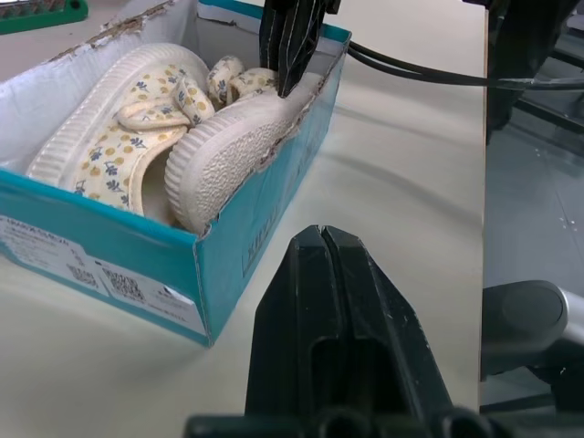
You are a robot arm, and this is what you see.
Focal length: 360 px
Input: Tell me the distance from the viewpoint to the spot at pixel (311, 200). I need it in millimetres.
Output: 257 mm.
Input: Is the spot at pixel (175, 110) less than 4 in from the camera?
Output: No.
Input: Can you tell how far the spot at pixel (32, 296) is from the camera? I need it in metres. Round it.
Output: 0.19 m.
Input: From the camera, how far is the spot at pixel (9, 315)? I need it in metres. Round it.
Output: 0.18 m.
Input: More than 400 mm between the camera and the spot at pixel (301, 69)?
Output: No.
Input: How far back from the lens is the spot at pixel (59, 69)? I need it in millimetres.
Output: 194 mm.
